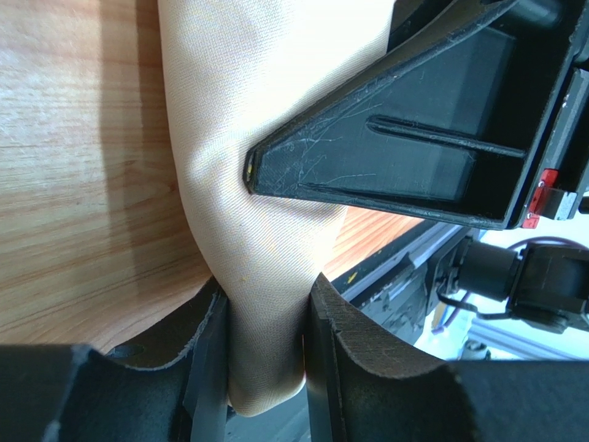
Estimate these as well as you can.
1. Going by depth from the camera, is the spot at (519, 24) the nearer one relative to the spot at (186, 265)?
Yes.
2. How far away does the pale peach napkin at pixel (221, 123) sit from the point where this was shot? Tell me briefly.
Roughly 4.1 inches.
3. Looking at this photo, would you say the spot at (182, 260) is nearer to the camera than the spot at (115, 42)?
No.
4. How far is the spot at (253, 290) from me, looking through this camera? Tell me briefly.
I'd estimate 4.4 inches.
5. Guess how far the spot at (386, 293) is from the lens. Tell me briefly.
Approximately 13.2 inches.
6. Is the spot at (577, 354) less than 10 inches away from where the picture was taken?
No.
